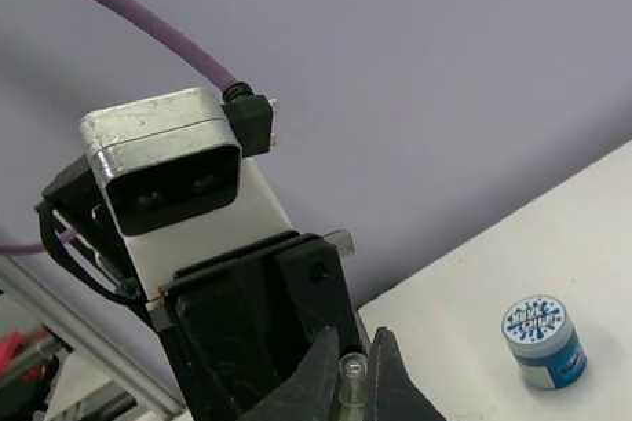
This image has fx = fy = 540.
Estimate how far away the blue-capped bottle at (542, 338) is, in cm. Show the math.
Physical span ≈ 9.1 cm
Edge pixels: (523, 299), (566, 385)
Span in the image = sqrt((566 - 523)^2 + (385 - 299)^2) = 96 px
Depth = focal length * physical span / span in the image = 540 * 9.1 / 96 = 51.2 cm
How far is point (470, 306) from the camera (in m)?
0.665
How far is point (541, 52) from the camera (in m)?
0.712
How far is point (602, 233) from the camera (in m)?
0.649
